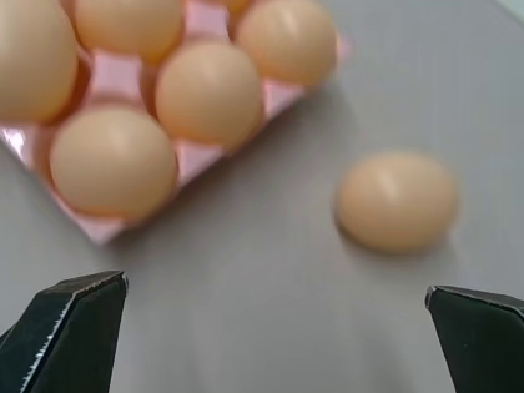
- Before I do anything, I need to know how wide the egg located at (x=398, y=201) is. (in cm) Return JSON.
- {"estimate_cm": 4.6}
